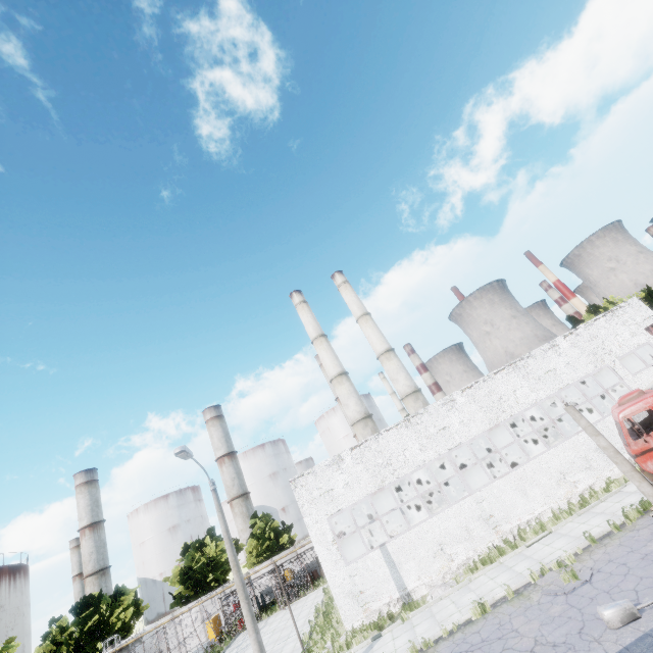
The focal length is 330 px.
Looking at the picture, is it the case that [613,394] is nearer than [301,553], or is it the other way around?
[613,394]

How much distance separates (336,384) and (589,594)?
32.3 metres

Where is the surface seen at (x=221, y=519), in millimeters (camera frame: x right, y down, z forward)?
(-4532, 8379, 14148)

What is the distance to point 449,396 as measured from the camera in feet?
68.5

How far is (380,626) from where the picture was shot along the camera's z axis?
1531 cm

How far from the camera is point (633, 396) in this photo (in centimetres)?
1326

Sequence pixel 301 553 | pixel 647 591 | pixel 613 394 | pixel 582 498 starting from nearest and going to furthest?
pixel 647 591, pixel 582 498, pixel 613 394, pixel 301 553

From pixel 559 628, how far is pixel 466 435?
1062 cm

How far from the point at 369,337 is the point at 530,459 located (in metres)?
26.8

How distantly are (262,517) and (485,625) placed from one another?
115 feet

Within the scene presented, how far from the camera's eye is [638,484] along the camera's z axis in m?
13.2

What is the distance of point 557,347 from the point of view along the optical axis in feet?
70.8

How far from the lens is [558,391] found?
66.9 ft

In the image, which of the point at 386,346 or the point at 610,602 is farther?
the point at 386,346

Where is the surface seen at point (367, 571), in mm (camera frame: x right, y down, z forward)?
(2197, 13047, 17359)

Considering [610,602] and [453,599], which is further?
[453,599]

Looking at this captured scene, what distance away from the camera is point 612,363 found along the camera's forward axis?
68.2ft

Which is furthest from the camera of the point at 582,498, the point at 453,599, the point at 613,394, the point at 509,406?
the point at 613,394

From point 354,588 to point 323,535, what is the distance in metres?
2.85

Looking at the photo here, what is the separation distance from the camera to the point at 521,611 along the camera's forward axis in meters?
11.2

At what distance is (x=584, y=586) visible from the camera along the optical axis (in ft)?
35.3

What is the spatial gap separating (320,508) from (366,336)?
28.1 m

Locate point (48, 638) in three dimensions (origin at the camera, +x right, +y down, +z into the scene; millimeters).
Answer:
(-31295, 35085, 36750)
